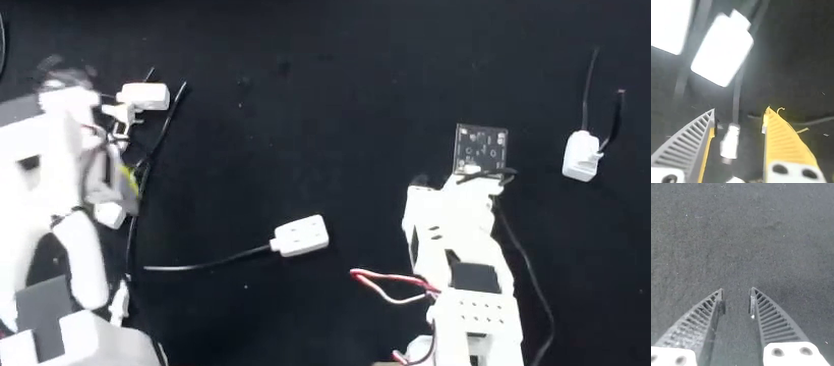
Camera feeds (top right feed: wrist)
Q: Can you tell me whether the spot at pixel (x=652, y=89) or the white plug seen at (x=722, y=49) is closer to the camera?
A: the white plug seen at (x=722, y=49)
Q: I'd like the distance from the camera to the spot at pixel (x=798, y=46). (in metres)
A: 0.156 metres
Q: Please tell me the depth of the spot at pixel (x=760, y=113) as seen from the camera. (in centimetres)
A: 19.1 centimetres
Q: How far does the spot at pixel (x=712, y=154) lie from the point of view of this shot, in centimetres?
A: 21.9 centimetres
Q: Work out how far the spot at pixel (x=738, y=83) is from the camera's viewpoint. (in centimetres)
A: 16.9 centimetres
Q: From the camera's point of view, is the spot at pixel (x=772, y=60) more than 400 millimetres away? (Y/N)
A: N
